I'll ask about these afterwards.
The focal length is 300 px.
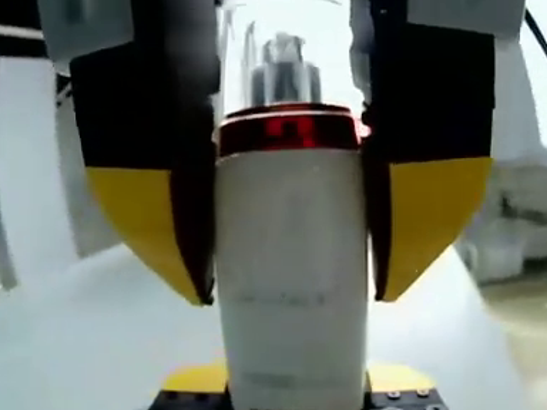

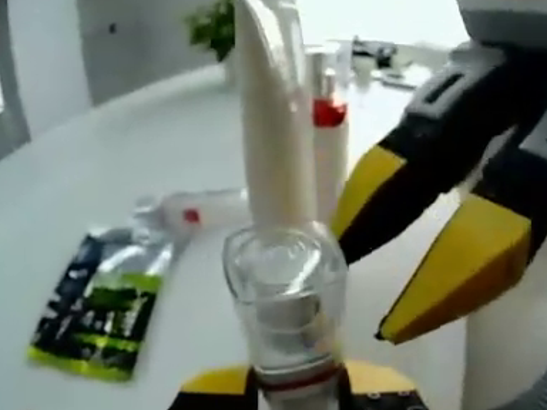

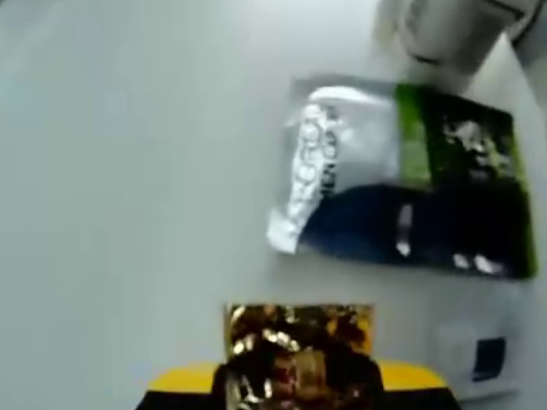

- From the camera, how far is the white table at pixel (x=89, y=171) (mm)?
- About 168mm.
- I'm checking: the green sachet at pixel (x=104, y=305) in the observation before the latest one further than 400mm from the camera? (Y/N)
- N.
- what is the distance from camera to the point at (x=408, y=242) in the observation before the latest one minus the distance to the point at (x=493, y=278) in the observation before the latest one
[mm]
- About 188mm.
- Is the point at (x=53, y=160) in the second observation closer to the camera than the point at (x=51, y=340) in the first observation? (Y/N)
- N.
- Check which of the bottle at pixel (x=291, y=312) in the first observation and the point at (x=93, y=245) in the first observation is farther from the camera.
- The point at (x=93, y=245) in the first observation.
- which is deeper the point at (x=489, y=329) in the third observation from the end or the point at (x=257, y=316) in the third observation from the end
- The point at (x=489, y=329) in the third observation from the end.
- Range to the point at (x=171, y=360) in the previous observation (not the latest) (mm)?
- About 168mm.
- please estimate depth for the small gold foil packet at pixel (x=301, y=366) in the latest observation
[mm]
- About 112mm.
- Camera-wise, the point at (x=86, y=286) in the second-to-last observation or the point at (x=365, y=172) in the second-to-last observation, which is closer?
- The point at (x=365, y=172) in the second-to-last observation.
